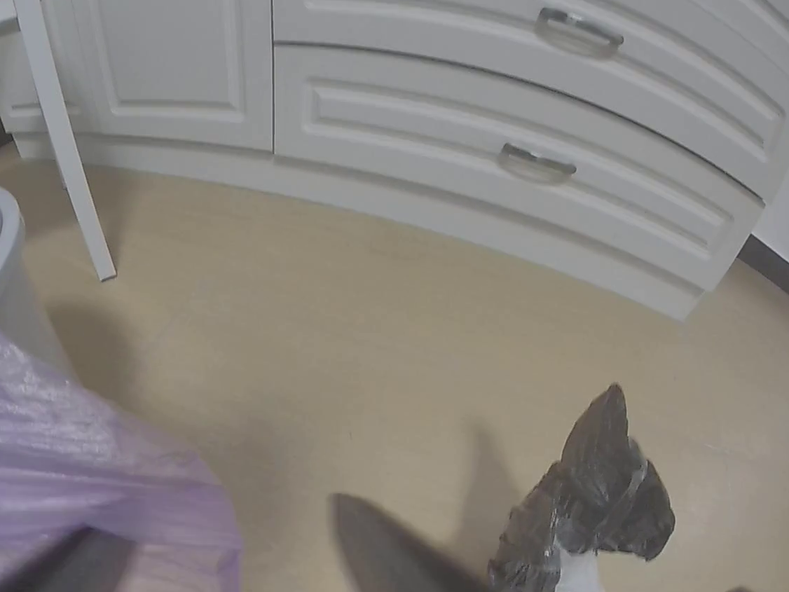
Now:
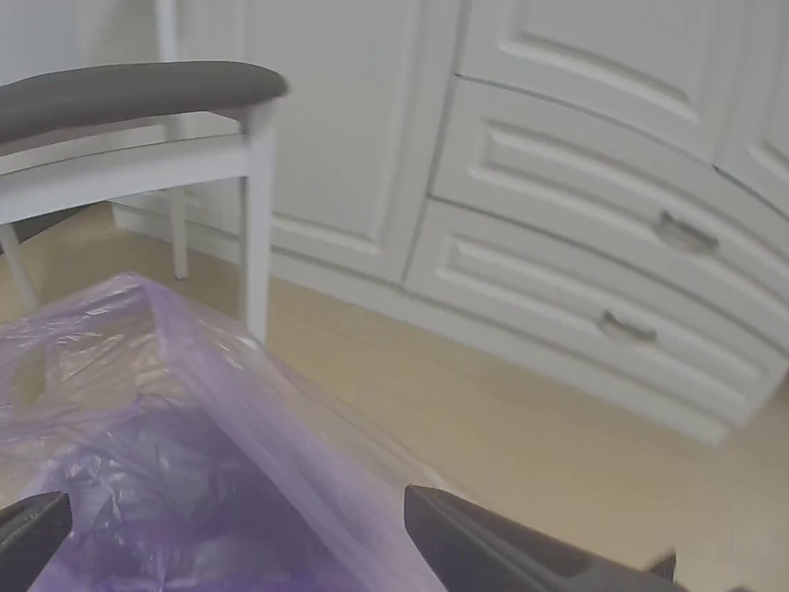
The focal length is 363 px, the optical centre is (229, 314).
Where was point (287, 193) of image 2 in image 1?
[148, 77]
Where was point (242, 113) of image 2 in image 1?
out of view
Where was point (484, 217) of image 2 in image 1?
[336, 52]
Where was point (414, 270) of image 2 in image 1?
[280, 130]
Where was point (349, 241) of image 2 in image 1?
[212, 113]
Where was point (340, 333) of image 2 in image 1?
[214, 209]
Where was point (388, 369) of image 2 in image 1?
[260, 235]
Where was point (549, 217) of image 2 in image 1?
[405, 37]
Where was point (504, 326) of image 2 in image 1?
[392, 179]
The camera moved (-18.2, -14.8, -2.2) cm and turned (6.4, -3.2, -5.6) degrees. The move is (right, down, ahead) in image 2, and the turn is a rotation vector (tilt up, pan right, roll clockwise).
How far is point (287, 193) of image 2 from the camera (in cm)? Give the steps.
Match in image 1: (148, 77)
Lens distortion: too large to triangulate
Depth by eye ≈ 65.4 cm
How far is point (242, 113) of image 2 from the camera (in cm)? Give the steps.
Match in image 1: out of view, so can't triangulate
Depth by eye ≈ 29.5 cm
